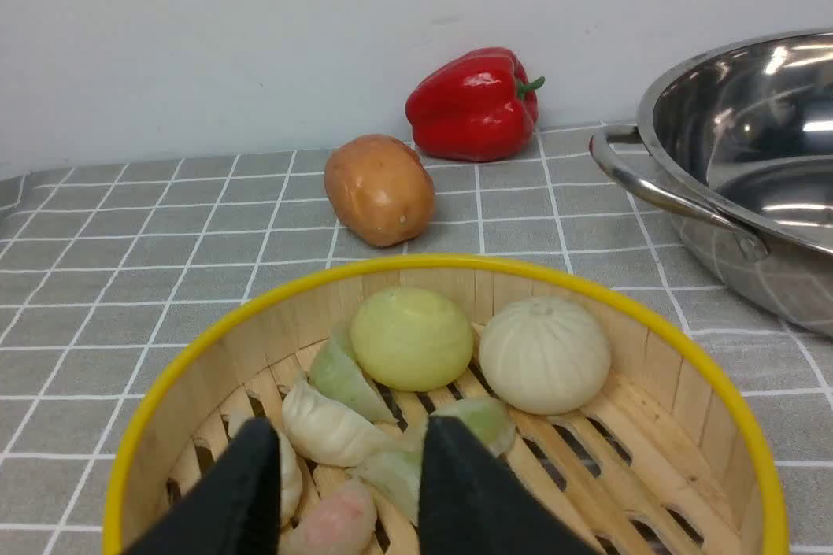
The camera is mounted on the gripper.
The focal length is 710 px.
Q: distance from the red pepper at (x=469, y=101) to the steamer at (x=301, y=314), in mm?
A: 218 millimeters
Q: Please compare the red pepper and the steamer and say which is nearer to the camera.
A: the steamer
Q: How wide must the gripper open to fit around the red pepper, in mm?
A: 86 millimeters
